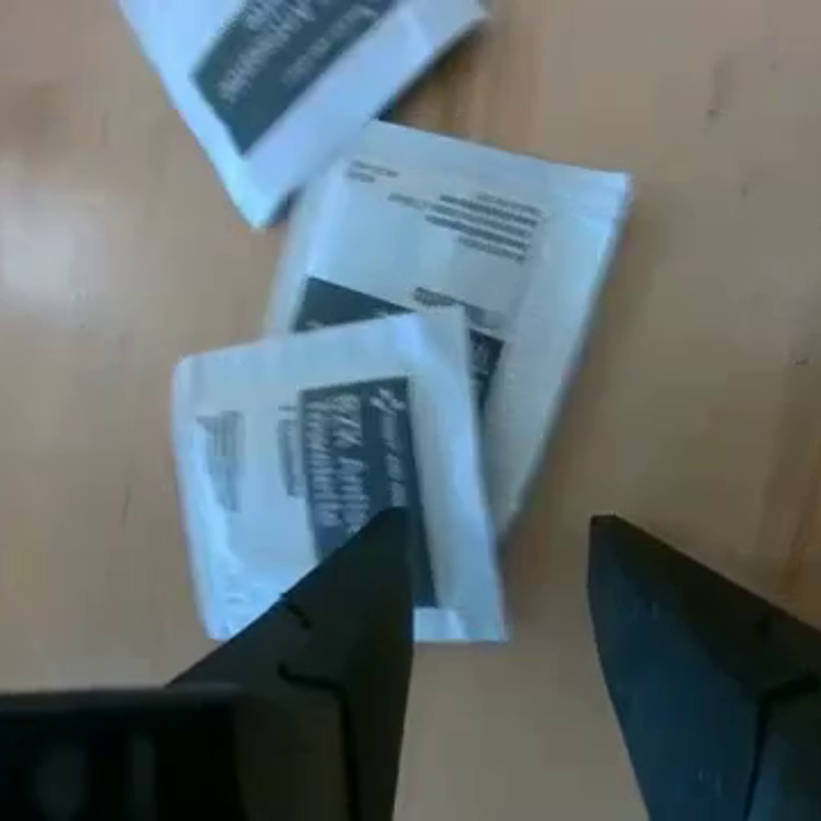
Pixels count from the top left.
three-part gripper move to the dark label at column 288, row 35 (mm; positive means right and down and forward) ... [-36, -74, 44]
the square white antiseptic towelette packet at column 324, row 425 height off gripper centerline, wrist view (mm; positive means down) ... -12
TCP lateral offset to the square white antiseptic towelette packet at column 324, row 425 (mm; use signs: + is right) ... -29
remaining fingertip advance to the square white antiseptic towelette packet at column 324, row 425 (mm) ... 18
